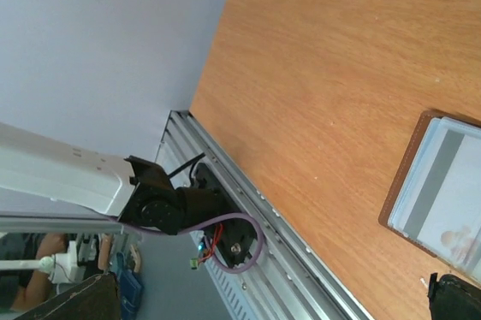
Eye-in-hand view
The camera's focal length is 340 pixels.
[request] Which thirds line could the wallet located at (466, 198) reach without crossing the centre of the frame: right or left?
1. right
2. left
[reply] 1
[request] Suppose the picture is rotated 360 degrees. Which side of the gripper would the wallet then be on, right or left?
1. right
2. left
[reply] 1
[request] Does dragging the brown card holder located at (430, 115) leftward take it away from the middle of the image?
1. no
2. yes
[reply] 1
